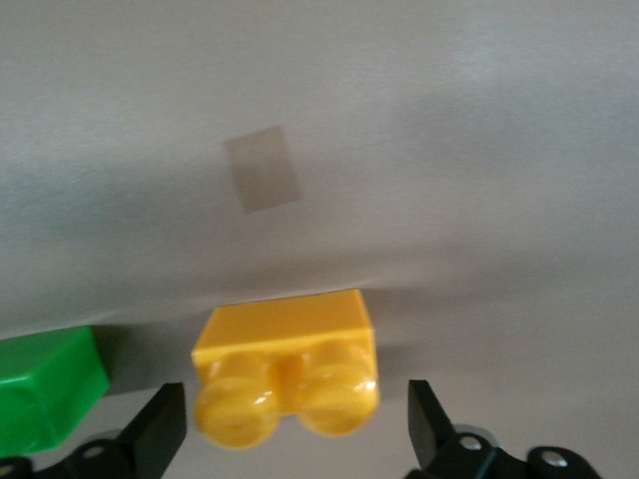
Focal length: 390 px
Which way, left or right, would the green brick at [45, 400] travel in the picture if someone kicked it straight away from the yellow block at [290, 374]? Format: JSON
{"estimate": "left"}
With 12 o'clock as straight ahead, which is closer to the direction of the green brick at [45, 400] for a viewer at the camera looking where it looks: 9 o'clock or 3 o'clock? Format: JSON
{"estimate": "9 o'clock"}
